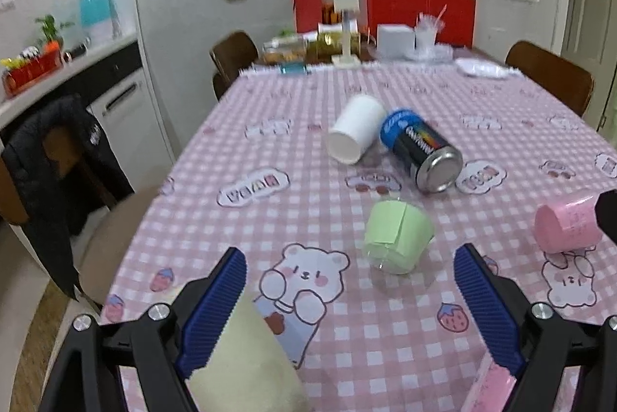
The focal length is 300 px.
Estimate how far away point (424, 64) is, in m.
0.783
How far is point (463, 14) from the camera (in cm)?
96.5
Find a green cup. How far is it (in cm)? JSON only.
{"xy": [397, 241], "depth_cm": 23.3}
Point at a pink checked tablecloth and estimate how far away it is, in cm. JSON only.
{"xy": [380, 350], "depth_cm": 20.3}
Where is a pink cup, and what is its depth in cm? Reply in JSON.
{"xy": [568, 226], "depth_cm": 23.5}
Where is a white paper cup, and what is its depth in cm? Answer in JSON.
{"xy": [356, 134], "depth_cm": 37.9}
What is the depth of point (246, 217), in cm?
32.3
